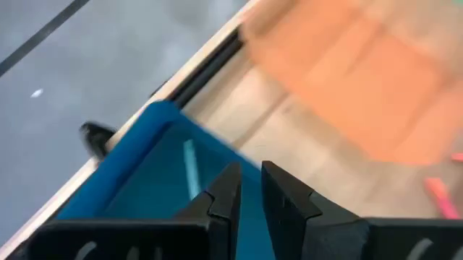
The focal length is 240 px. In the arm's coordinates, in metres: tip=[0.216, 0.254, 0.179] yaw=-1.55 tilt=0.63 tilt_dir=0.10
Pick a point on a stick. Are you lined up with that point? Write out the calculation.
Stick: pixel (189, 167)
Where the gripper would land if it went straight down: (250, 188)
Offset right in the image ≈ -0.076 m
Offset up in the image ≈ 0.026 m
Image right, in the arm's axes = (cos(yaw), sin(yaw)) = (cos(-1.55), sin(-1.55)) = (0.021, -1.000)
Image up, in the arm's axes = (-sin(yaw), cos(yaw)) = (1.000, 0.021)
Move = offset right × image right + offset up × image up = -0.076 × (0.021, -1.000) + 0.026 × (1.000, 0.021) = (0.024, 0.077) m
Target = tip + move = (0.216, 0.254) + (0.024, 0.077) = (0.240, 0.331) m
Length of the move = √(0.024² + 0.077²) = 0.081 m
Lined up (within 0.02 m)? 0.081 ≥ 0.02, so no
